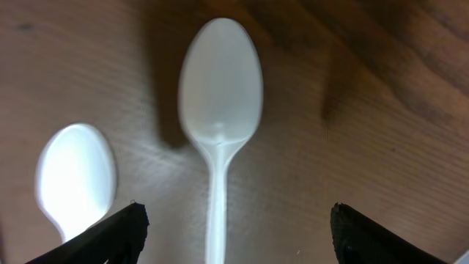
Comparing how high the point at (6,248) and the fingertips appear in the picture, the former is lower.
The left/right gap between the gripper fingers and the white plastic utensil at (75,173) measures 83 millimetres to the left.
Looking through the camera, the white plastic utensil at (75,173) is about 124 millimetres away.
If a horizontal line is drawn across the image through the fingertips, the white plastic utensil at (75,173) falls above it.
